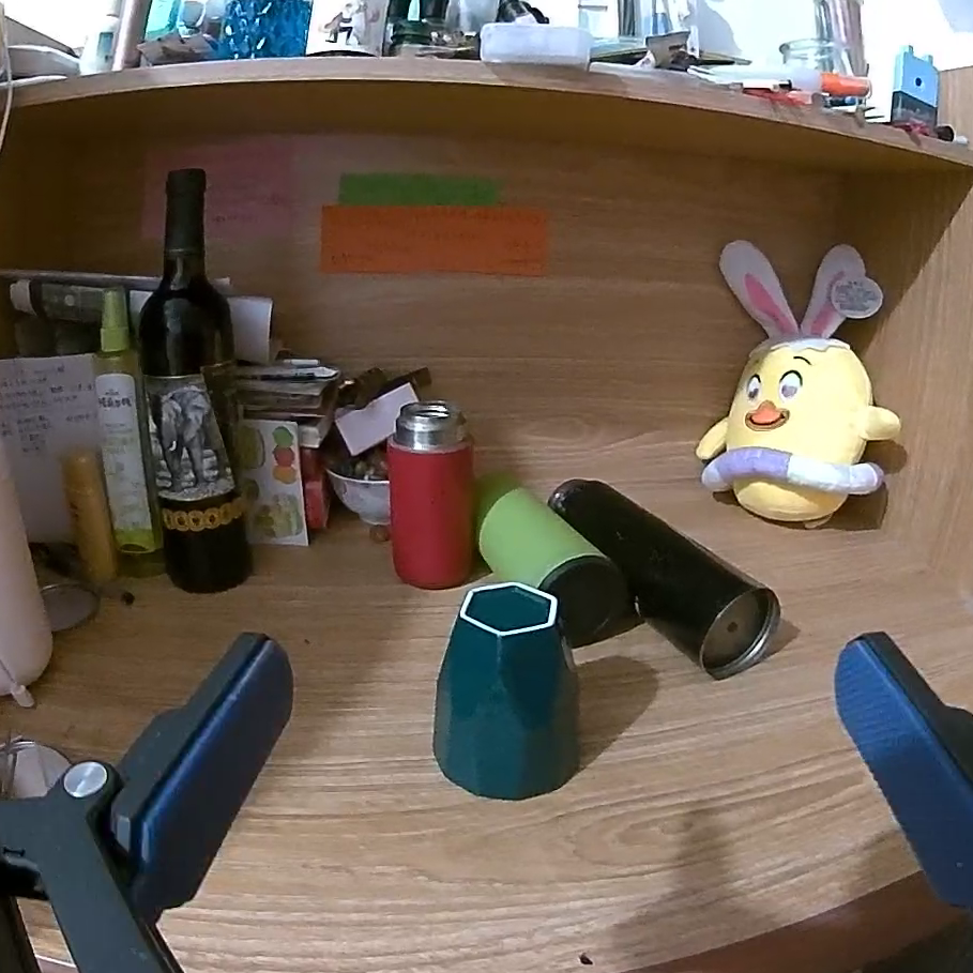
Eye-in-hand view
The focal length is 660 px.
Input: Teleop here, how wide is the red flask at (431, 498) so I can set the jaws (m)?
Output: 0.059 metres
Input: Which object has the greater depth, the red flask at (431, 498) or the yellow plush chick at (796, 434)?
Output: the yellow plush chick
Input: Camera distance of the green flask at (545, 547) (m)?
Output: 0.415 metres
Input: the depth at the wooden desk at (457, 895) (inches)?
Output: 8.9 inches
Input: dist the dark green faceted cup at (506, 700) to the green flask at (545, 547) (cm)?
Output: 15.2 centimetres
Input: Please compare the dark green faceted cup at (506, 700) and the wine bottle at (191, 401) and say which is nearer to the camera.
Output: the dark green faceted cup
